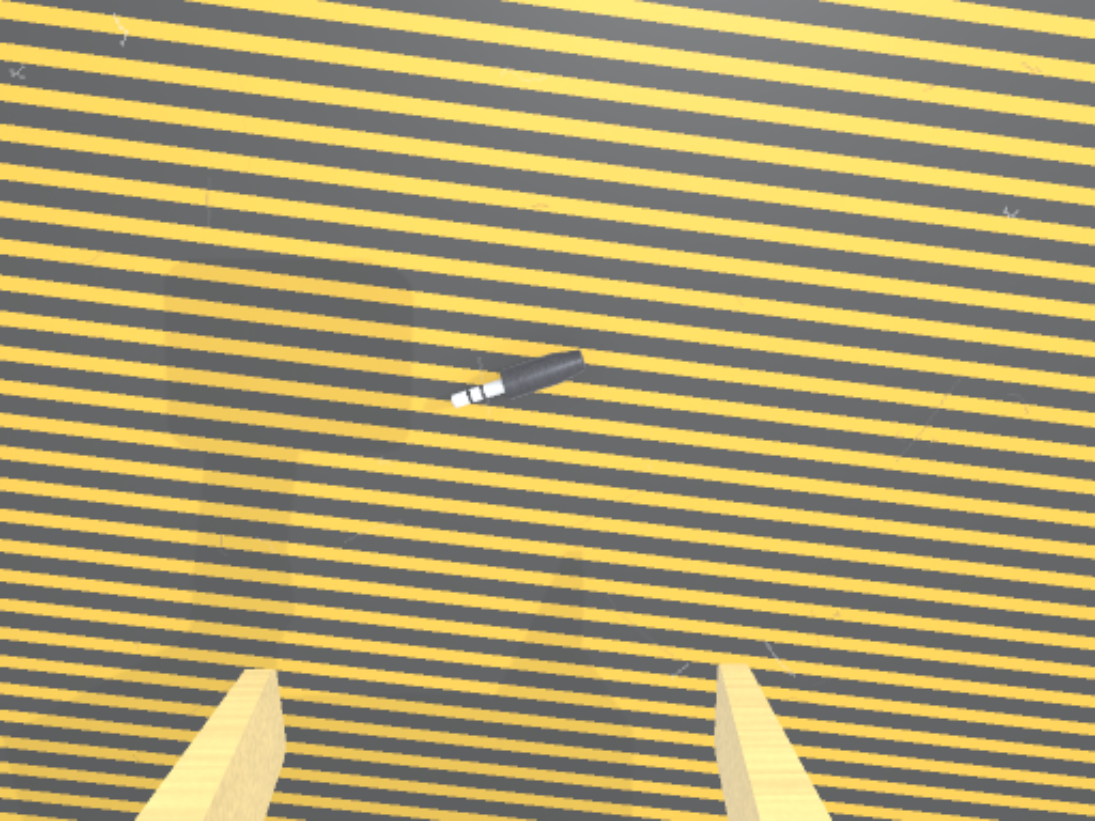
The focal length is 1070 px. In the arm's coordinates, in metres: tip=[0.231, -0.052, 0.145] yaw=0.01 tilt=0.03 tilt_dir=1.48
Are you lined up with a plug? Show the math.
Plug: at (527, 377)
Spot straight below the gripper: (523, 405)
Error right in the image: about 0.002 m
Error up in the image: about 0.010 m
Image right, in the arm's axes = (cos(yaw), sin(yaw)) = (cos(0.01), sin(0.01)) = (1.000, 0.010)
Image up, in the arm's axes = (-sin(yaw), cos(yaw)) = (-0.010, 1.000)
Move = error right * image right + error up * image up = 0.002 * (1.000, 0.010) + 0.010 * (-0.010, 1.000) = (0.002, 0.010) m
Target = tip + move = (0.231, -0.052) + (0.002, 0.010) = (0.233, -0.042) m
Distance to move = sqrt(0.002^2 + 0.010^2) = 0.010 m
Lined up (within 0.02 m)? 0.010 < 0.02, so yes
